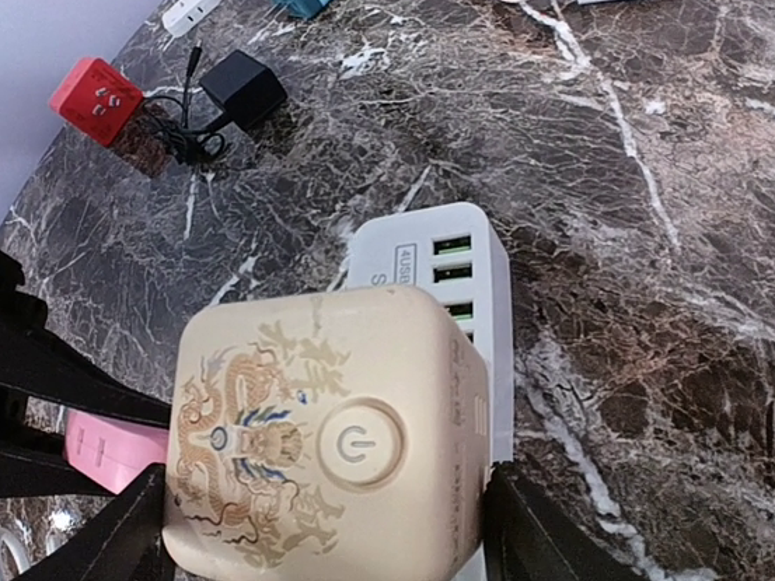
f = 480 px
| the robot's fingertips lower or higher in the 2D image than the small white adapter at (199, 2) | lower |
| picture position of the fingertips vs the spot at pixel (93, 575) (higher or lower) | higher |
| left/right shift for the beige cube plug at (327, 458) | left 1 millimeter |
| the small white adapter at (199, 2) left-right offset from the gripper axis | left 126 millimeters |
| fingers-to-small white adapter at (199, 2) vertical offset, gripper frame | up 125 millimeters |
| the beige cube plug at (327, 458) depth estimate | 72 millimeters |
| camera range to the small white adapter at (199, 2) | 400 millimeters |
